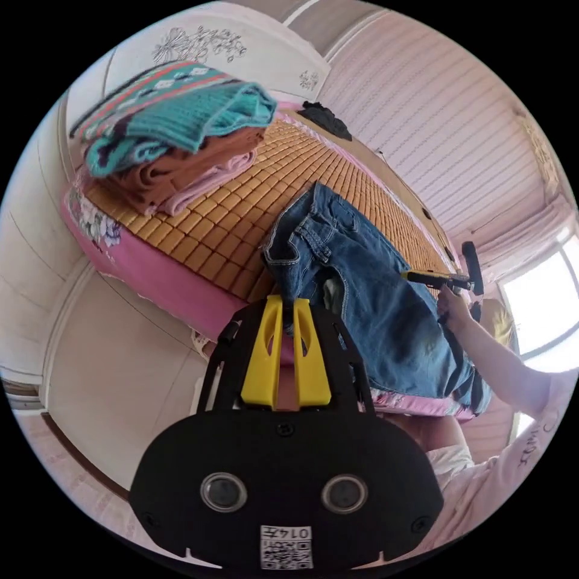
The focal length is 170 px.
**Question:** Which is more close to camera, the spot at pixel (154, 207) or the spot at pixel (401, 220)?
A) the spot at pixel (154, 207)
B) the spot at pixel (401, 220)
**Answer:** A) the spot at pixel (154, 207)

**Question:** what depth is the spot at pixel (175, 297) at
A) 0.596 m
B) 0.282 m
**Answer:** B) 0.282 m

**Question:** If you measured straight from the spot at pixel (254, 292) to the spot at pixel (161, 385) with a ruler, what would you get?
A) 0.823 m
B) 0.439 m
**Answer:** A) 0.823 m

